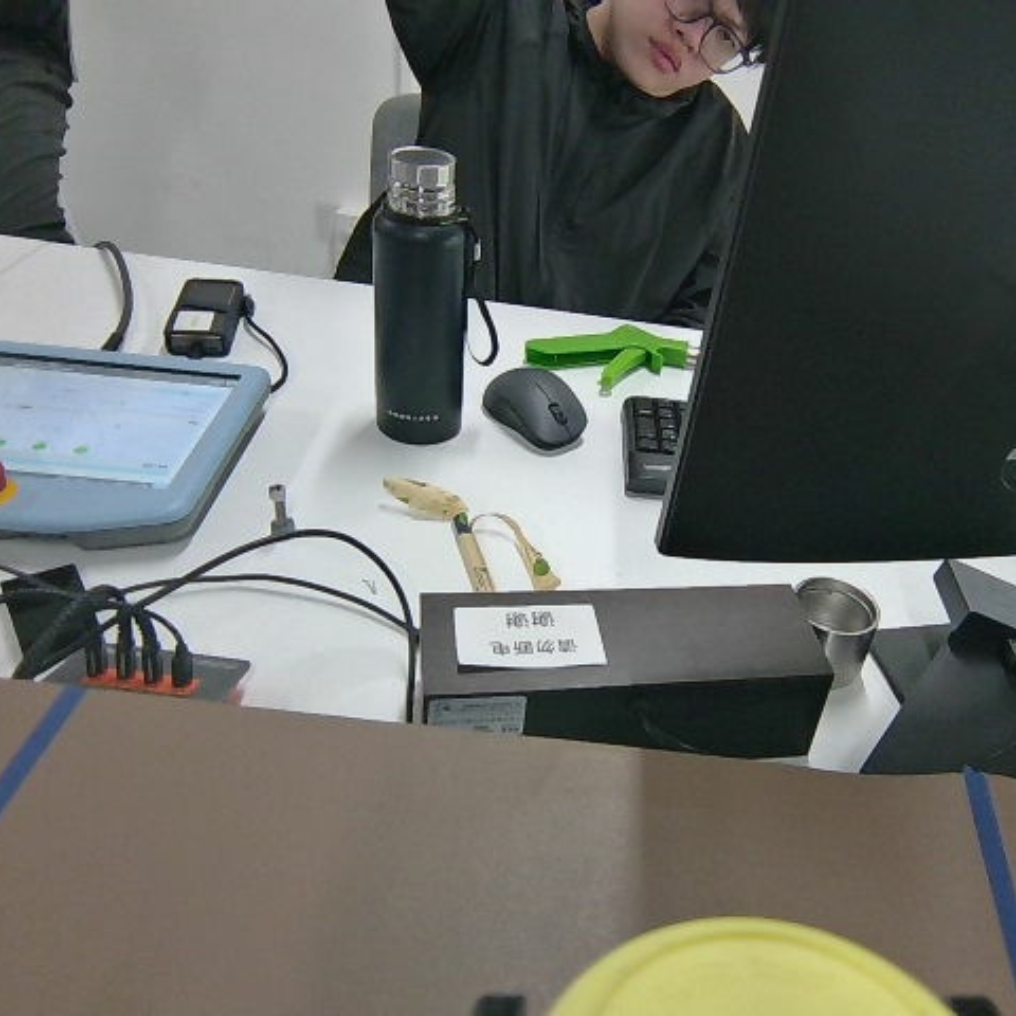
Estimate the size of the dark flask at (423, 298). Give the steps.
True span ~ 22.8 cm
Opposite edges: (423, 149), (423, 443)
Span in pixels = 443 - 149 = 294 px
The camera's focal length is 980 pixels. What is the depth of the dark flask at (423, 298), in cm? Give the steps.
Distance from the camera = focal length * true span / span in pixels = 980 * 22.8 / 294 = 76.0 cm
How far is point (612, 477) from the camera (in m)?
0.805
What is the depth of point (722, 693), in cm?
53.8
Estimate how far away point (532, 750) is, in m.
0.428
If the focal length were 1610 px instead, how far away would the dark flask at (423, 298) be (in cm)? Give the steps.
Distance from the camera = focal length * true span / span in pixels = 1610 * 22.8 / 294 = 124.9 cm
